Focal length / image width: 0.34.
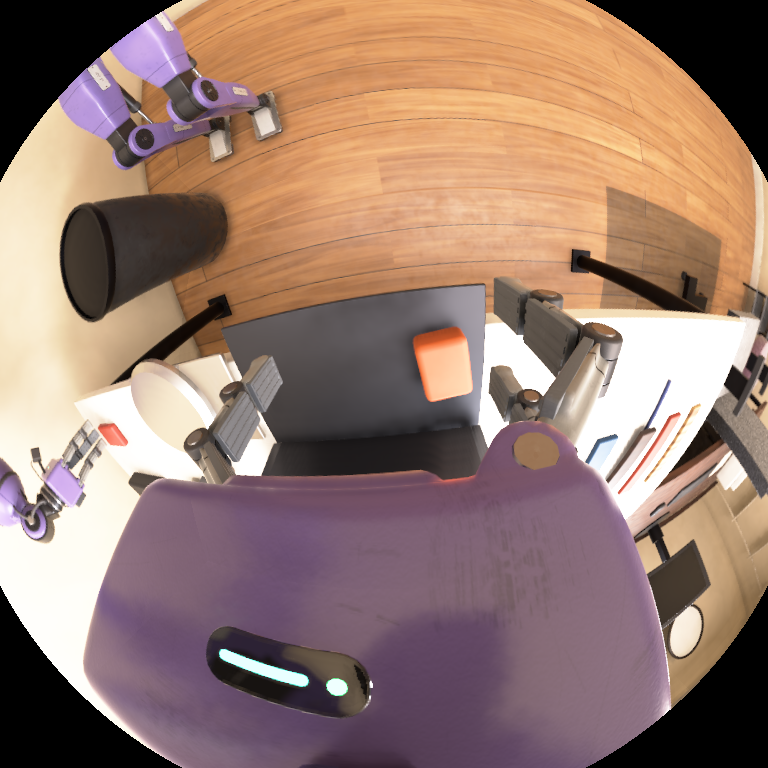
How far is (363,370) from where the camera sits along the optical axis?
25.5 centimetres

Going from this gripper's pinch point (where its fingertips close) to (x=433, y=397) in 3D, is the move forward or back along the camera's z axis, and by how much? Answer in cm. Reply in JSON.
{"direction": "forward", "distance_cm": 8.9}

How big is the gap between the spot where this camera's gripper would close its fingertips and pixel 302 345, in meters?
0.122

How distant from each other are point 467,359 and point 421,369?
0.040m

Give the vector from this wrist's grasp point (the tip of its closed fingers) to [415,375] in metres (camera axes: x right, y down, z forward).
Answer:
(0.033, 0.009, 0.111)

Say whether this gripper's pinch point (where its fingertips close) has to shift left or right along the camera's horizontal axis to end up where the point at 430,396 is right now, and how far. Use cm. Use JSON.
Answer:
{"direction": "right", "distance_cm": 4.4}

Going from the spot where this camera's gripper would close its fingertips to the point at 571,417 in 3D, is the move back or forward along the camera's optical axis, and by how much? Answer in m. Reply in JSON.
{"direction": "back", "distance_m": 0.103}

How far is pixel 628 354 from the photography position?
0.766 feet

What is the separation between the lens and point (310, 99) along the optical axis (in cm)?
48.7

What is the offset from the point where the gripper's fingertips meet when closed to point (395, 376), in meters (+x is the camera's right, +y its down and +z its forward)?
(0.013, 0.010, 0.113)

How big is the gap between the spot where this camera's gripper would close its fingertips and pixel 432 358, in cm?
7.8

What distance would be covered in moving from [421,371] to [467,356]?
41 millimetres

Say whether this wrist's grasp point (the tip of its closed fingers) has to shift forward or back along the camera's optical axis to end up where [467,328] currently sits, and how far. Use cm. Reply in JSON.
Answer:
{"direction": "forward", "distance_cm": 8.1}

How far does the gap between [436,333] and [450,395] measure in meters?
0.058

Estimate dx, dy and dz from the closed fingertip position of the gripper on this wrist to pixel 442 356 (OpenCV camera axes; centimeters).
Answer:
(5.0, -0.5, 6.4)

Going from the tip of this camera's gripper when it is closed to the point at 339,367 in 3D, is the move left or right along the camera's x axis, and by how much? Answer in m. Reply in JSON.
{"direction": "left", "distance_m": 0.042}

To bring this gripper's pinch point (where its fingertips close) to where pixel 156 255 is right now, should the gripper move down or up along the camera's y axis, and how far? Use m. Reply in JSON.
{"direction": "up", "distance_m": 0.331}

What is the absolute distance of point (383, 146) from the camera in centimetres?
61.7

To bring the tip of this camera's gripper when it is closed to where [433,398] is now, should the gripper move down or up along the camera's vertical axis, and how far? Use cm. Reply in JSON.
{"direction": "down", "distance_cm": 3.1}

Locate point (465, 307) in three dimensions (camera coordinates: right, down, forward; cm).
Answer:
(7.2, -6.7, 21.5)
